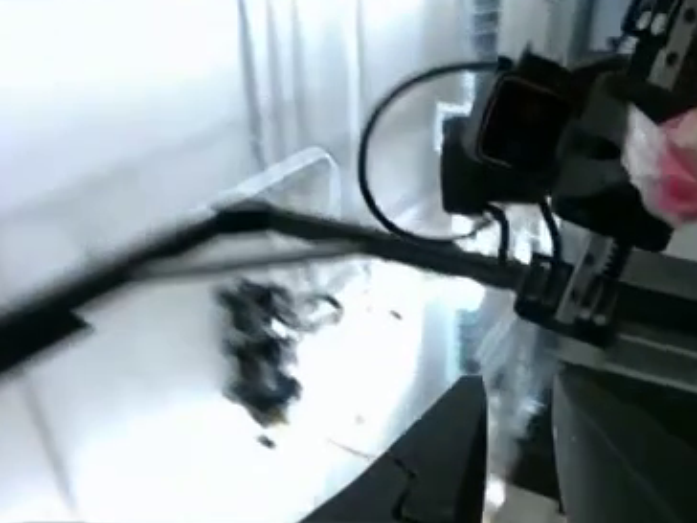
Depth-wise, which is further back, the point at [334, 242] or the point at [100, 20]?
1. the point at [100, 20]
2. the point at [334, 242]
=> 1
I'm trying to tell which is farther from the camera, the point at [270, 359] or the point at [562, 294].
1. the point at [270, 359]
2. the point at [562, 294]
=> 1
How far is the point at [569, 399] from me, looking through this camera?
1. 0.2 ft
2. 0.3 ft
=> 2
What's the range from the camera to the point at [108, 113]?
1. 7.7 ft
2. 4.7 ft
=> 1
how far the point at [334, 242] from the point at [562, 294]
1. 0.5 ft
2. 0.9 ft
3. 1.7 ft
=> 3
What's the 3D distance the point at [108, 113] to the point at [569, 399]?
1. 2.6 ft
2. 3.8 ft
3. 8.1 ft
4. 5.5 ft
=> 3
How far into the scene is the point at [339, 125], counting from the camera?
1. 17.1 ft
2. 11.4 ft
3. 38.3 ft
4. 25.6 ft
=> 2
